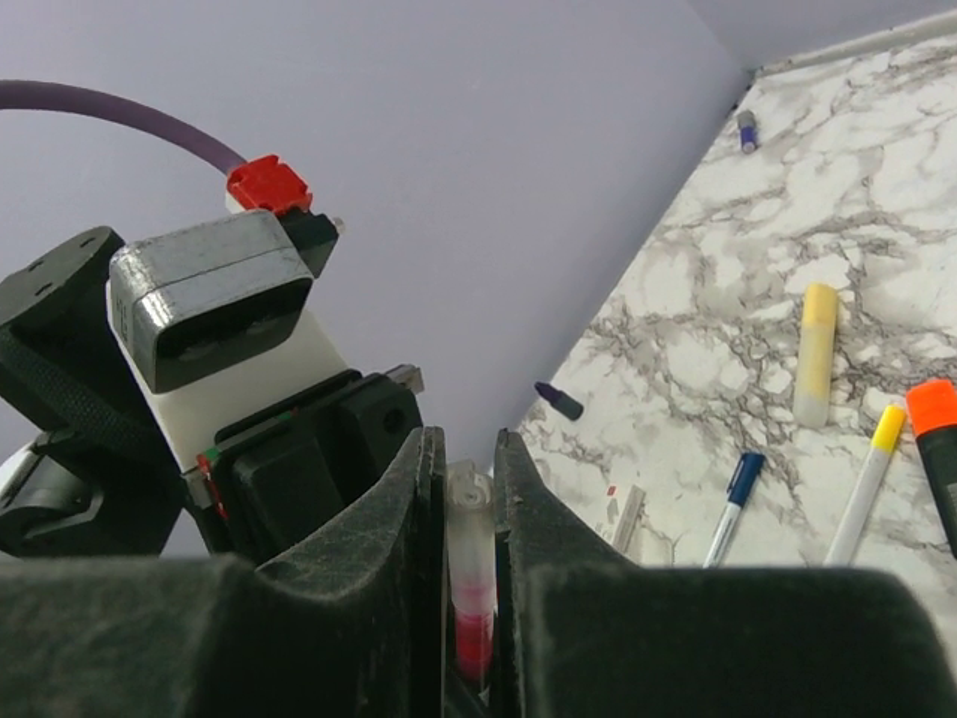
Looking across the image horizontally, which side of the gripper fingers is the blue-ended pen at [751, 459] on? Return JSON. -> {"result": "right"}
As seen from the wrist camera, should the white pen at [844, 546] be pushed left or right so that it lines up with the gripper? Return JSON. -> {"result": "left"}
Determine whether a 0.07 metres forward translation of the gripper leaves the fingertips short of the point level with the blue-ended pen at [751, 459]. Return JSON. -> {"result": true}
Would moving the gripper ahead by 0.06 metres carry its fingertips past the white pen at [844, 546]? Return JSON. -> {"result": false}
